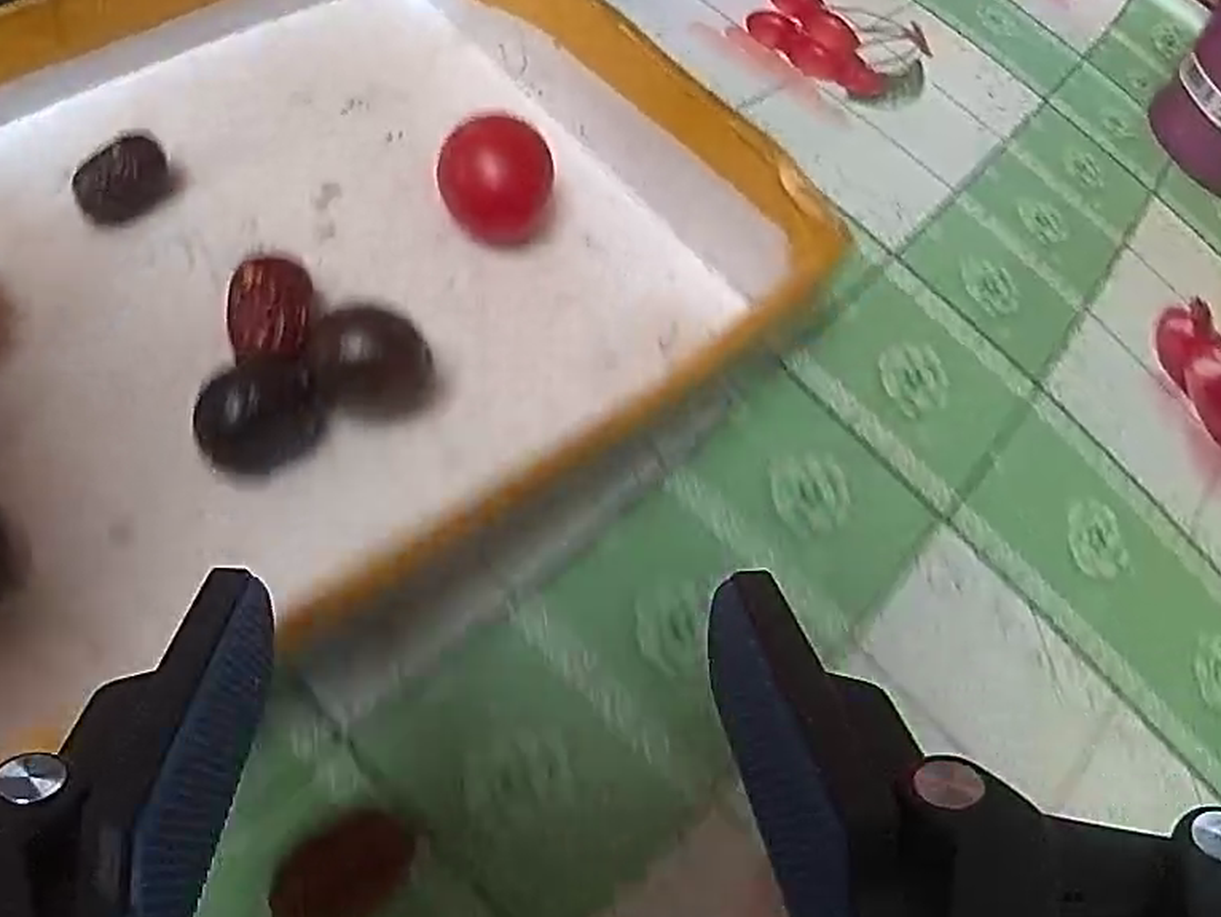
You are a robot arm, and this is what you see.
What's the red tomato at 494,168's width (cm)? 2.9 cm
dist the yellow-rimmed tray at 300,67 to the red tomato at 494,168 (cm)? 8.5 cm
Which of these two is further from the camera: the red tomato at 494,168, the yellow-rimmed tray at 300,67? the yellow-rimmed tray
